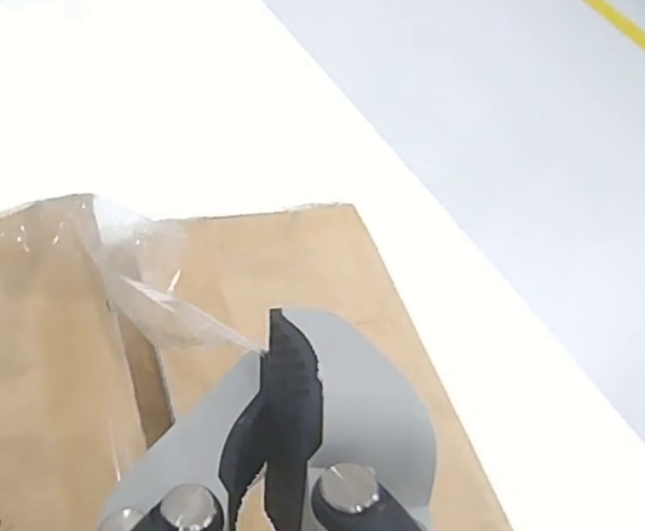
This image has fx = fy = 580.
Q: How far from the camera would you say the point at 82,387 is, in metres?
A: 0.216 m
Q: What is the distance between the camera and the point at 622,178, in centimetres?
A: 162.7 cm
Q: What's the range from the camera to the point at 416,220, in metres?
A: 0.545 m
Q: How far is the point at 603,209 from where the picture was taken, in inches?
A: 60.6 in
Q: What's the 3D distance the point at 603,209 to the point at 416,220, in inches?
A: 46.1 in
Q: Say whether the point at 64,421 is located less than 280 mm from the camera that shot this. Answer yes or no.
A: yes
